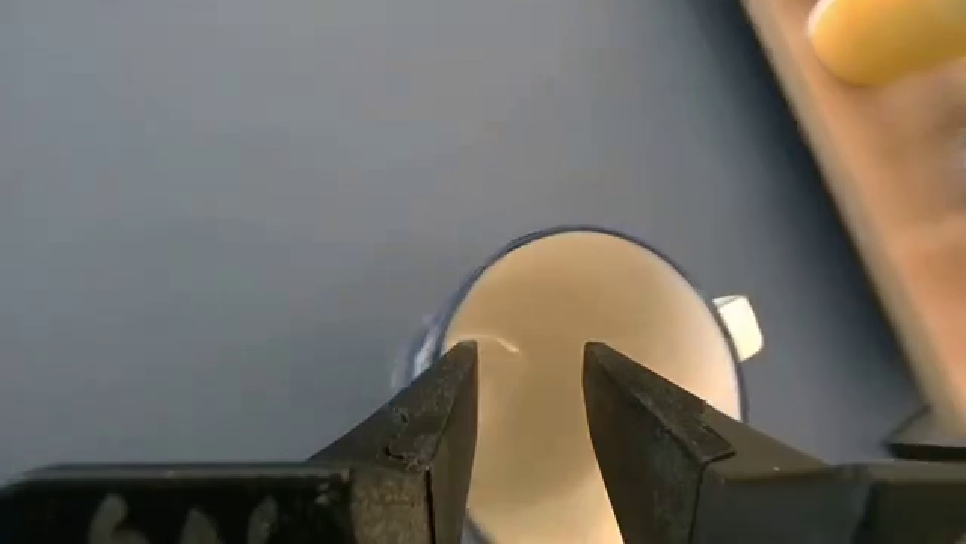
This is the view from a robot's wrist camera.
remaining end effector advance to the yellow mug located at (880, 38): 193 mm.
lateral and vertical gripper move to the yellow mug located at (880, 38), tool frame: Right by 201 mm, up by 87 mm.
